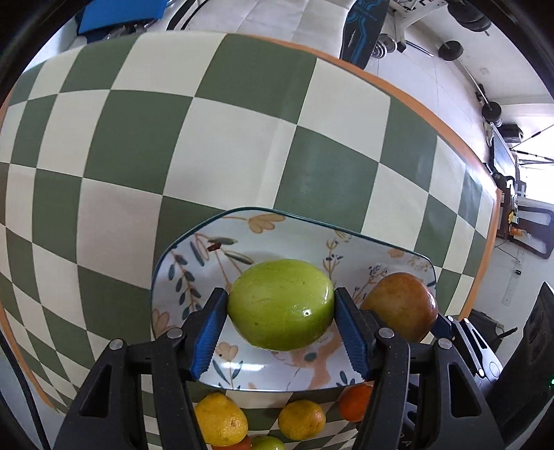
What's the camera's distance to the orange at (355, 403)? Answer: approx. 197 mm
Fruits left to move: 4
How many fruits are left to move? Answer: There are 4 fruits left to move.
Point (322, 267) vs the green apple at (281, 304): is the first one nearer the camera? Write 1 for yes and 0 for no. Answer: 0
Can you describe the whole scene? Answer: A table with a green and white checkered top holds a plate decorated with flowers and leaves, with a brownish round fruit on its right side. A black gripper has a green fruit between its fingers, and more yellow, orange and green fruits sit near the bottom edge. Part of the room, with a pale floor and some equipment, is visible beyond the table.
Work out how far point (222, 387) is from the camera's viewpoint. Answer: approx. 145 mm
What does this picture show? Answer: A black gripper holds a green fruit over a floral plate on a checkered tabletop.
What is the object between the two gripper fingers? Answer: It is a round green fruit.
